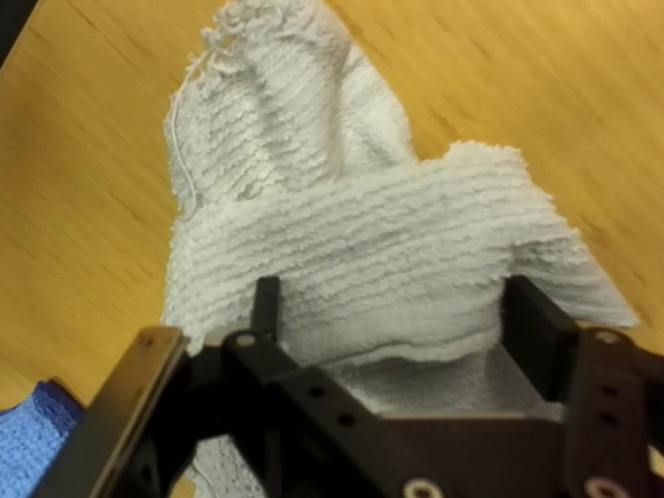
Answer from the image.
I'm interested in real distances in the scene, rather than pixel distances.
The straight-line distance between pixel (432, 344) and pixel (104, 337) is 16.4 cm.
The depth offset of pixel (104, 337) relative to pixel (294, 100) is 7.8 cm.
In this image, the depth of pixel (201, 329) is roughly 16.1 cm.
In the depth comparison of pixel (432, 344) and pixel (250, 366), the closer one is pixel (250, 366).
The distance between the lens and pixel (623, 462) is 7.5 cm.
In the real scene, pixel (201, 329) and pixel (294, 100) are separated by 8.0 cm, point to point.
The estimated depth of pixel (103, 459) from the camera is 7.9 cm.
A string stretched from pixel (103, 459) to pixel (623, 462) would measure 7.8 cm.
